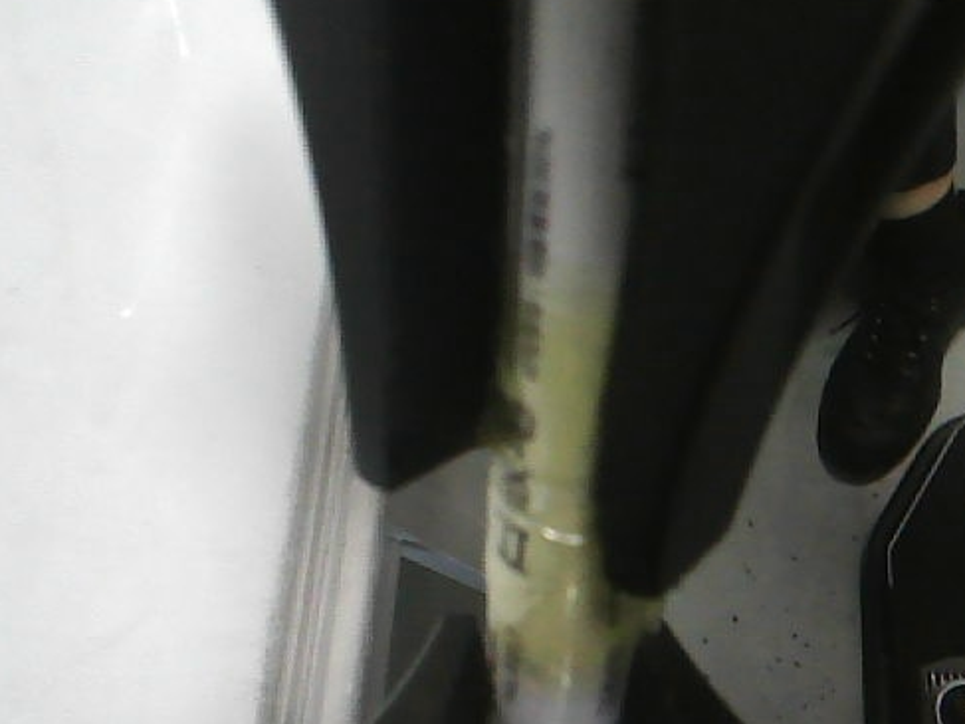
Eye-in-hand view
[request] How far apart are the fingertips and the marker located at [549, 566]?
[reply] about 3.9 centimetres
